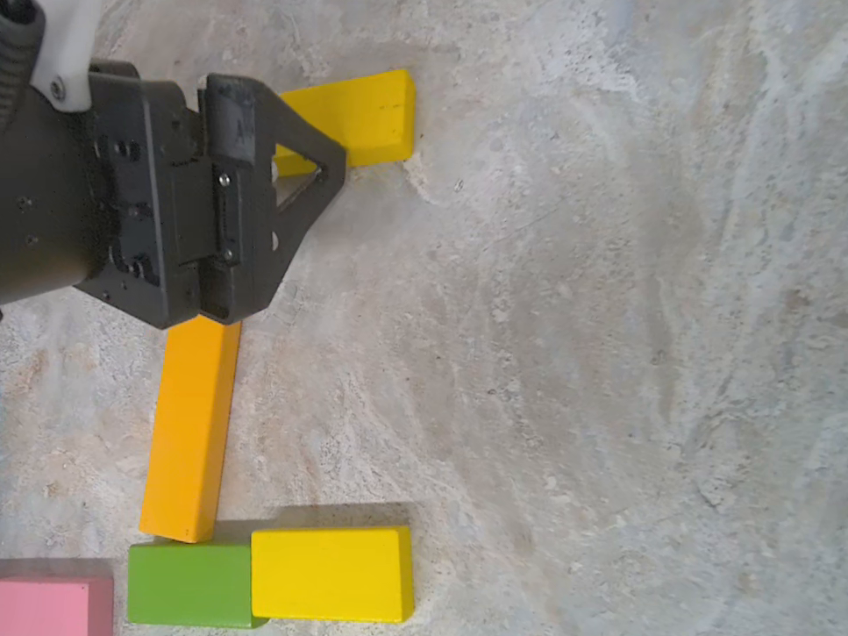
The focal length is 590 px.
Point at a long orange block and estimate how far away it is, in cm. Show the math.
Position in the image: (196, 386)
Edges: (155, 423), (227, 433)
Size in the image = sqrt((227 - 155)**2 + (433 - 423)**2) = 73 px
True size ~ 3.2 cm
Depth = focal length * true size / size in the image = 590 * 3.2 / 73 = 25.9 cm
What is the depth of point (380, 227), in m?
0.245
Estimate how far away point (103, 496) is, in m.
0.280
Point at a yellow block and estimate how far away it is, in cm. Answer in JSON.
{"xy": [331, 573], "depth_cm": 21.6}
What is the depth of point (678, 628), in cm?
18.6
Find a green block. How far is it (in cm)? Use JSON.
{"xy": [191, 583], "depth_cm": 23.8}
